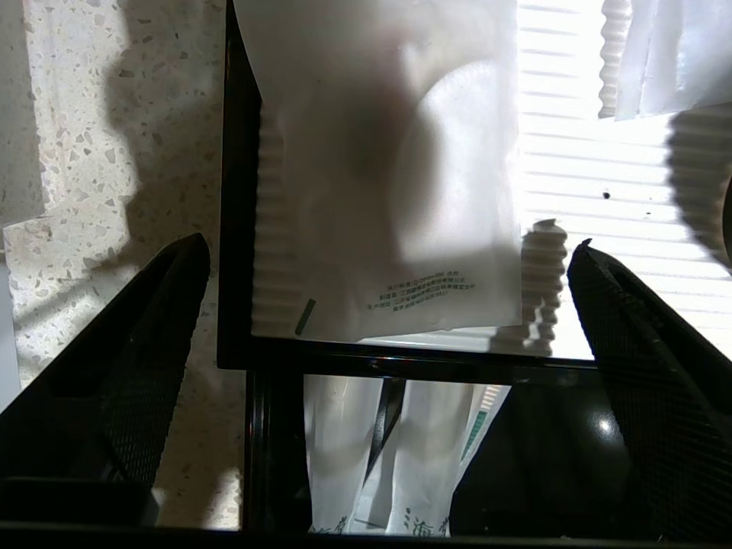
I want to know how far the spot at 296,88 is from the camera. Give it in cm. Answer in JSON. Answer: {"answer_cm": 12}
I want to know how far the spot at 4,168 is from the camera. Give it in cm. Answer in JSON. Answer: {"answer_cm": 16}
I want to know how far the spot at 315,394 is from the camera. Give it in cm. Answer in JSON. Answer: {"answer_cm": 19}
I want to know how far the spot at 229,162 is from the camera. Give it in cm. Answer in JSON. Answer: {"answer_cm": 13}
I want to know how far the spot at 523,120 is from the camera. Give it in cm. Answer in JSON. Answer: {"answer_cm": 13}
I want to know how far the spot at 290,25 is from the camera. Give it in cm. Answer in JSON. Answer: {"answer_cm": 12}
